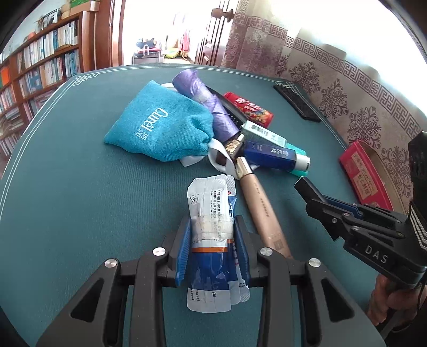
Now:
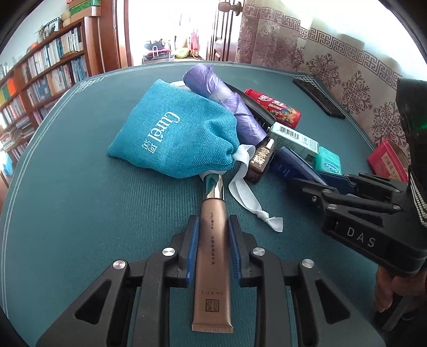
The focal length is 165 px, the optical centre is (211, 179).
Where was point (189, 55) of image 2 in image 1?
[179, 55]
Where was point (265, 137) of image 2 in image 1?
[237, 132]
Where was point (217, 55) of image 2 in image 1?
[205, 58]
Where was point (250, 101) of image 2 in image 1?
[227, 103]
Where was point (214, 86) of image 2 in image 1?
[197, 89]
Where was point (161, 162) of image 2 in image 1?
[151, 147]
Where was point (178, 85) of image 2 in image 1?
[167, 86]
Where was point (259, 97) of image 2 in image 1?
[237, 100]
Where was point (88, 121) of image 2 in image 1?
[84, 113]
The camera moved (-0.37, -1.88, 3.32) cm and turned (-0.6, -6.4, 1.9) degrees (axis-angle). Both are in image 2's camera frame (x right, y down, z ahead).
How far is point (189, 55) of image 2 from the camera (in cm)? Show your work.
Same point in image 1: (179, 55)
Lens distortion: too large to triangulate
Estimated depth ~ 324.3 cm
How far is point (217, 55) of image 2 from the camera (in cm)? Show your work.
Same point in image 1: (205, 58)
Lens distortion: too large to triangulate
Estimated depth ~ 77.0 cm
